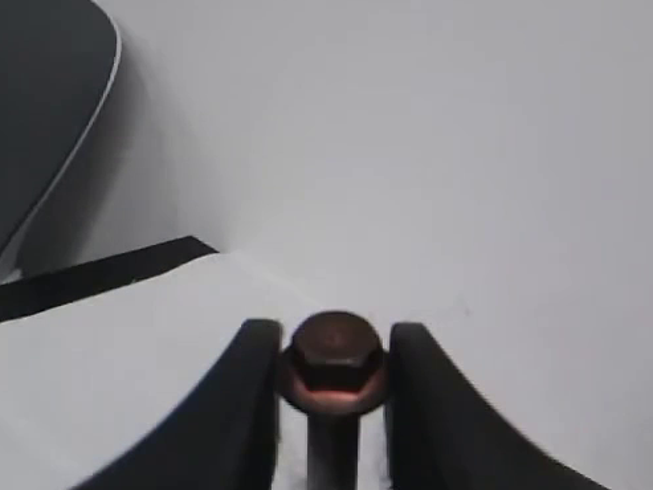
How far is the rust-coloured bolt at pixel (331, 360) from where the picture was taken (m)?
The camera is 0.106m from the rust-coloured bolt at pixel (331, 360).
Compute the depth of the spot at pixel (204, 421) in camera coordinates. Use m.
Estimated at 0.083m.
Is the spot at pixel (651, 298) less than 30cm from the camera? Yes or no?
No.
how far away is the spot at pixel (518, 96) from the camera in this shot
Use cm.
Estimated at 60.6cm.
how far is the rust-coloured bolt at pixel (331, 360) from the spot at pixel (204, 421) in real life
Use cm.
I get 2.8cm.
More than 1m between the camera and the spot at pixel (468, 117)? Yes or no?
No.
